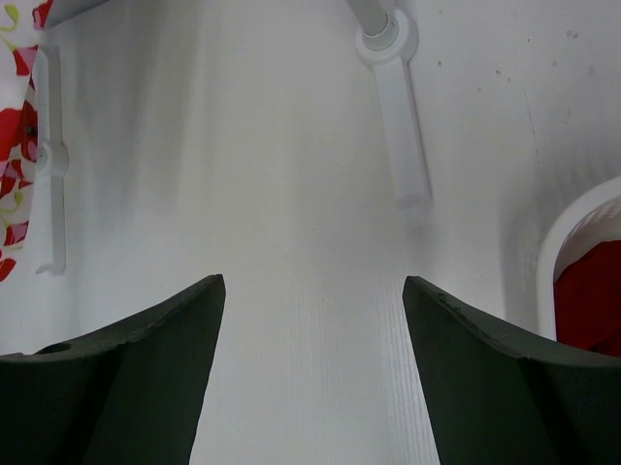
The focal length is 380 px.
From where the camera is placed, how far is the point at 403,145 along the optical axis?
1.226 ft

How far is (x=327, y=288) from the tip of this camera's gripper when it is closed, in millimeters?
264

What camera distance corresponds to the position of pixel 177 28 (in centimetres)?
52.2

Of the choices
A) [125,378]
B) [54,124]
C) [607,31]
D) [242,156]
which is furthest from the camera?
[54,124]

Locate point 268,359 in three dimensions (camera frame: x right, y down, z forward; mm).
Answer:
(-40, 146, 432)

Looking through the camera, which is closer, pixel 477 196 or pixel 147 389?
pixel 147 389

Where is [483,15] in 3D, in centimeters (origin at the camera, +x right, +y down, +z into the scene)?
(17.5, -20.7, 36.5)

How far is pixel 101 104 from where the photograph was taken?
1.887 ft

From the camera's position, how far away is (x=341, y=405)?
395 mm

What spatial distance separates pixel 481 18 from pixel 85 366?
0.432 meters

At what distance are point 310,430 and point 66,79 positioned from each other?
0.629m

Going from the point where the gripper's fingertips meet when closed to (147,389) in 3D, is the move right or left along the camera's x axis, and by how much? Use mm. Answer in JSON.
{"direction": "left", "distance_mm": 33}

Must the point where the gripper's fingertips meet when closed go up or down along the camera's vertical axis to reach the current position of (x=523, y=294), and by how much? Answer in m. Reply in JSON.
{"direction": "down", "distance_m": 0.040}

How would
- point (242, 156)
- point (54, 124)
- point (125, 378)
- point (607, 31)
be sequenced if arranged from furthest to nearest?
point (54, 124) > point (242, 156) > point (607, 31) > point (125, 378)

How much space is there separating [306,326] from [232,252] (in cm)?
12.6

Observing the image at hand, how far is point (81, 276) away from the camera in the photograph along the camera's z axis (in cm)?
56.7

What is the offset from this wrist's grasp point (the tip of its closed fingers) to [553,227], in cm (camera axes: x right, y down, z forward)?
(16.7, -1.9, 10.0)

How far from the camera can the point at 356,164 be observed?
0.407 meters

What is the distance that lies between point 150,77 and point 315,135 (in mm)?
272

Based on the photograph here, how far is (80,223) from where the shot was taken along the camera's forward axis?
0.576m

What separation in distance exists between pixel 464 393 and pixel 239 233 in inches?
15.29

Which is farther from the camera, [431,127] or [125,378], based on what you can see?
[431,127]

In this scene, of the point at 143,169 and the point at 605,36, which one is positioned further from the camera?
the point at 143,169

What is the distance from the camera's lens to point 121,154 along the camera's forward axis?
55.1 centimetres

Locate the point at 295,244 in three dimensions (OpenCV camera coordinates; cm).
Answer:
(-1.0, 1.5, 42.8)

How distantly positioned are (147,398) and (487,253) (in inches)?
13.13

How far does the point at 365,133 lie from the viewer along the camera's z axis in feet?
1.329
